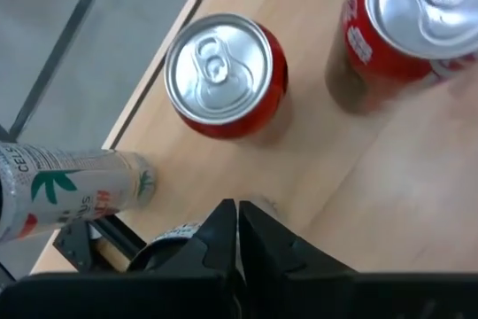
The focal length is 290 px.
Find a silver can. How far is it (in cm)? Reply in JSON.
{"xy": [10, 190], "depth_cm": 14.0}
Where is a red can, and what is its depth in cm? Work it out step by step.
Position in the image: (227, 74)
Endpoints: (165, 76), (287, 76)
Span in pixels = 287 − 165 = 122 px
Physical span ≈ 6.1 cm
Distance = focal length × physical span ÷ span in pixels = 290 × 6.1 ÷ 122 = 14.5 cm
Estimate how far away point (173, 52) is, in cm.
14.4
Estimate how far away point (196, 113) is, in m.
0.139
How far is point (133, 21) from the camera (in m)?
1.311
